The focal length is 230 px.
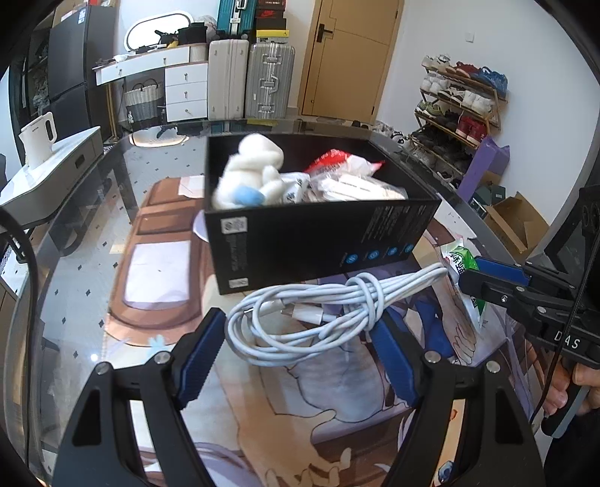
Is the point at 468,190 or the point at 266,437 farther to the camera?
the point at 468,190

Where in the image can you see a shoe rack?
[458, 109]

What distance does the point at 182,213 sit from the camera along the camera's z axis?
0.694ft

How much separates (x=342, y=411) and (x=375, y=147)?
0.244 metres

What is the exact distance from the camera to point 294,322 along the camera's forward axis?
0.500 feet

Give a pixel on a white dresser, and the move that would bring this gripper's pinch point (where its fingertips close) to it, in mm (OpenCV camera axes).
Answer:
[180, 86], offset (-910, -1286, 1138)

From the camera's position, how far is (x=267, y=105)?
154.9cm

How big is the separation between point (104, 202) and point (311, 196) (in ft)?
0.869

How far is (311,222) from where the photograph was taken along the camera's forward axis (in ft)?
0.436

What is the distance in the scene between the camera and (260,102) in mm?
1525

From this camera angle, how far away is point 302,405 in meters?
0.114

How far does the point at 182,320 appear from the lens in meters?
0.138

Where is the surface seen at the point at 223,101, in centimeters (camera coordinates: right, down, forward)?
(-59.0, -115.2, 146.1)

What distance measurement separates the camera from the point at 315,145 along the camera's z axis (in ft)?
0.720

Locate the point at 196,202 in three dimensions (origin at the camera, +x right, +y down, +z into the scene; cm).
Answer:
(-11.0, -5.1, 22.7)

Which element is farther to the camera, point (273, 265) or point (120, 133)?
point (120, 133)

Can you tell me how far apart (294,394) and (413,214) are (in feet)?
0.499

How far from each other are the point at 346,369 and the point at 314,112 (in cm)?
253.6

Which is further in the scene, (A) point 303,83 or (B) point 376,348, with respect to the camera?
(A) point 303,83
